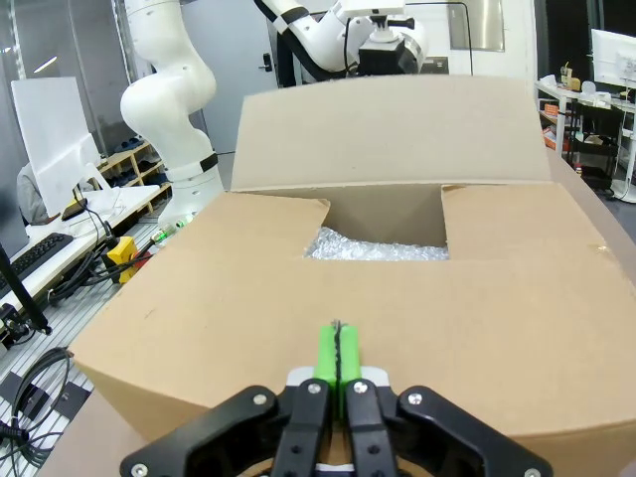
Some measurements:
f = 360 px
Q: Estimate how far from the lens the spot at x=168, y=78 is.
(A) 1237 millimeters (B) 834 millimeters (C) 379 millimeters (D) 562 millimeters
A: (D)
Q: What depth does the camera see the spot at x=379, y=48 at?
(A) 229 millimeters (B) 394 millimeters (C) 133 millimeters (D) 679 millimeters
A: (B)
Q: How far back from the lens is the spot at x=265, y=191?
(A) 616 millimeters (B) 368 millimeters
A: (B)
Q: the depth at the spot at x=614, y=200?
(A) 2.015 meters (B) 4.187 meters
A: (A)
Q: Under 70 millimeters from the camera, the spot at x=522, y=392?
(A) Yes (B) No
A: (B)
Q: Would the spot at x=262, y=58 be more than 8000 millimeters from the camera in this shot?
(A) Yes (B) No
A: (B)
